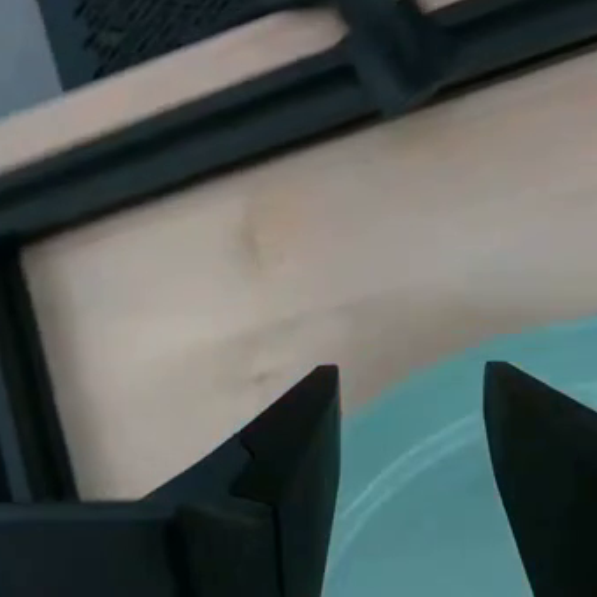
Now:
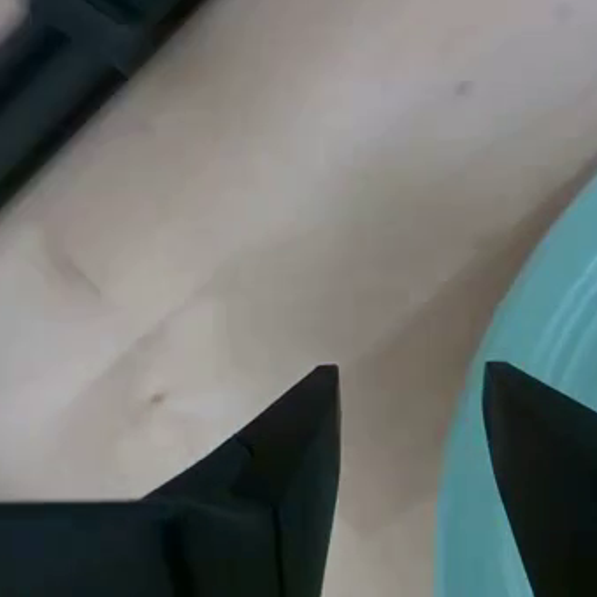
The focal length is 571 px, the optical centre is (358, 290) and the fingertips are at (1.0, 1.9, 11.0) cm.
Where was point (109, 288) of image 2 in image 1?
[270, 273]
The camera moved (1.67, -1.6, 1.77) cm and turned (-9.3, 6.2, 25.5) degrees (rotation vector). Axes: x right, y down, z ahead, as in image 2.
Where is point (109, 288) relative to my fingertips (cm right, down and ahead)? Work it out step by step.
Match in image 1: (270, 273)
Lens distortion: small
Without the rotation = (270, 273) rotated by (9.3, -6.2, -25.5) degrees = (186, 236)
Shift in x = 186 - 109 = 77 px
Pixels from centre = 186 - 358 = -172 px
Depth = (focal length * move right - pixels from centre * move ahead) / shift = (571 * 1.67 - (-172) * 1.77) / 77 = (953.57 - (-304.44)) / 77 = 1258.01 / 77 = 16.3 cm
Right of the camera = (x - centre x) * depth / focal length = (109 - 358) * 16.3 / 571 = -7.1 cm
Down from the camera = (y - centre y) * depth / focal length = (288 - 290) * 16.3 / 571 = -0.1 cm
Offset = (right, down, depth) - fingertips = (-7.1, -0.1, 16.3) - (1.0, 1.9, 11.0) = (-8.1, -2.0, 5.3) cm
Between the fingers? no
